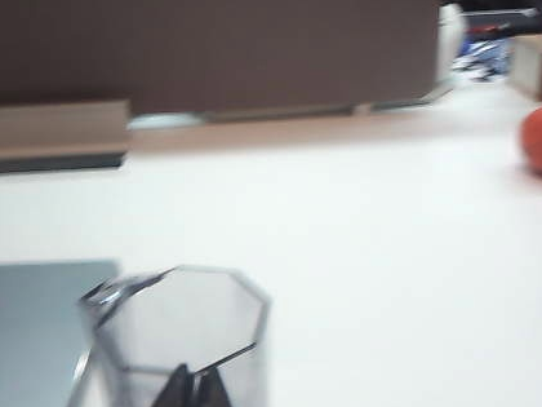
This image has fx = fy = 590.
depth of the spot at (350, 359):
396 millimetres
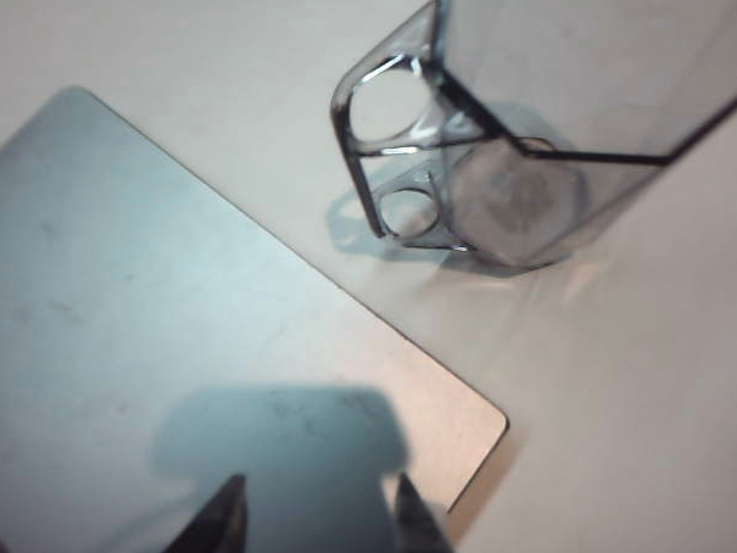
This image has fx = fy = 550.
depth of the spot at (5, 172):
225 millimetres
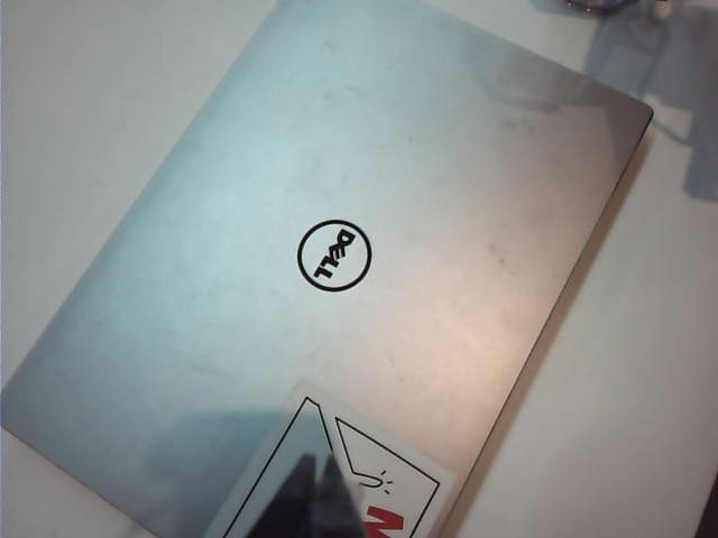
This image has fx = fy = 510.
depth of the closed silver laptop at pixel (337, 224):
277 millimetres
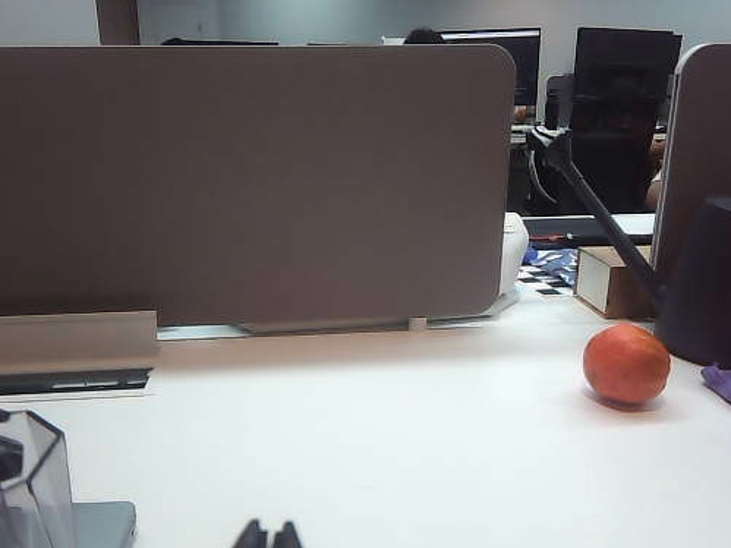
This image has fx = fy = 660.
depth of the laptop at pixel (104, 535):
421 millimetres
